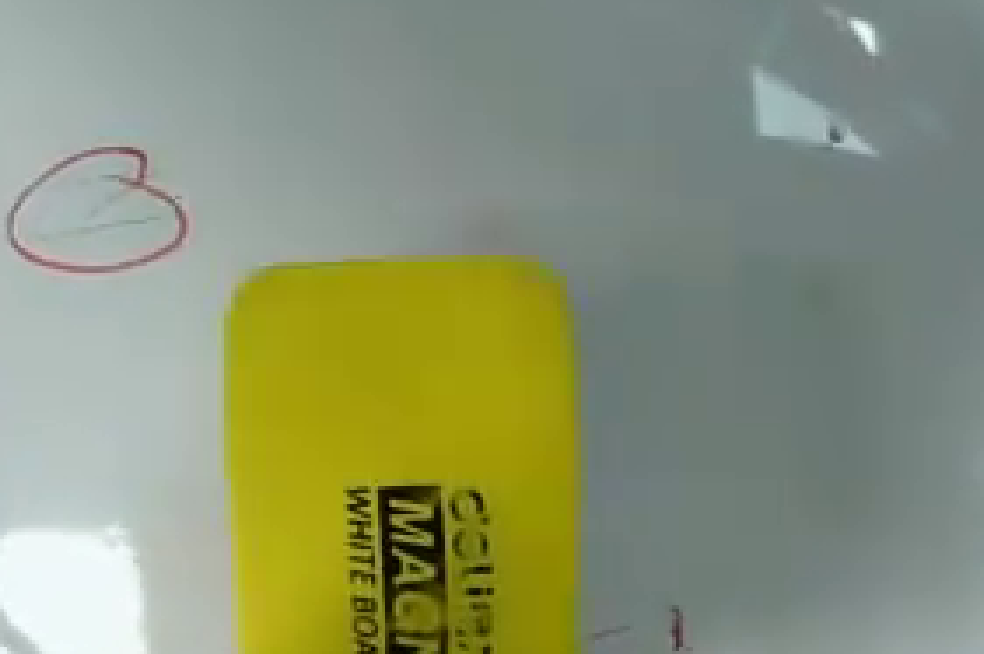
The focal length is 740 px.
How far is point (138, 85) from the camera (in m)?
0.156
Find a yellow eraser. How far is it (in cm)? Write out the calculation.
Position in the image: (404, 389)
Endpoints: (238, 624), (574, 610)
Span in pixels = √((574 − 238)² + (624 − 610)²) = 336 px
True span ≈ 4.2 cm
Depth = focal length × true span / span in pixels = 740 × 4.2 / 336 = 9.2 cm
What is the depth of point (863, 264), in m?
0.157
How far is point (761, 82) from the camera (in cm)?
15.6
